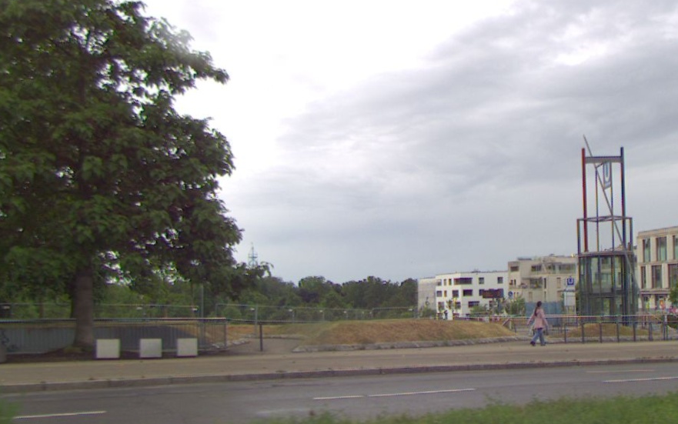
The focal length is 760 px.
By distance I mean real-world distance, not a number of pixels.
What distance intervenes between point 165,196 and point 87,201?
1.99m

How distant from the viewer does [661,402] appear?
321 inches

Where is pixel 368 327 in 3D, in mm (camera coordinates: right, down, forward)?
(1106, 4073, 27537)

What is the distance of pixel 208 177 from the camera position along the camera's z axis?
22979 millimetres

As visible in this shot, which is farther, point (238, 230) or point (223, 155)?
point (238, 230)

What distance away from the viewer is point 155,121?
21276 millimetres

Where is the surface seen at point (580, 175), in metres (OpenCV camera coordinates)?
(16.14, -2.40, 49.59)

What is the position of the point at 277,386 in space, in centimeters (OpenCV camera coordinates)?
(-97, 270, 1213)

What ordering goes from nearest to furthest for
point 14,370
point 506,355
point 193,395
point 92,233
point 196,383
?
point 193,395 → point 196,383 → point 14,370 → point 506,355 → point 92,233

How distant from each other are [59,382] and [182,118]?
9884mm

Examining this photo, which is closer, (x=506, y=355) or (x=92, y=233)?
(x=506, y=355)

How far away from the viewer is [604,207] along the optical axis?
47.9 m

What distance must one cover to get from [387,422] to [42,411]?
4.70 m

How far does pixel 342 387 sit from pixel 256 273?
11.8 m

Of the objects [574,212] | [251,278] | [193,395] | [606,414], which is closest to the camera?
[606,414]

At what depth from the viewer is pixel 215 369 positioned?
46.7ft

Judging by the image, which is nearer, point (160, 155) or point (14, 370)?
point (14, 370)

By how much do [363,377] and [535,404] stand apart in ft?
19.5

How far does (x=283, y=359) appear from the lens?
52.2 feet

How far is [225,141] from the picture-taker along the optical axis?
24.6 metres

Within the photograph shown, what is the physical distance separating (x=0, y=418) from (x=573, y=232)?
154 ft

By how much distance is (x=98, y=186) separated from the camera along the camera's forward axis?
67.7 ft

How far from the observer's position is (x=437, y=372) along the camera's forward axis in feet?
46.5
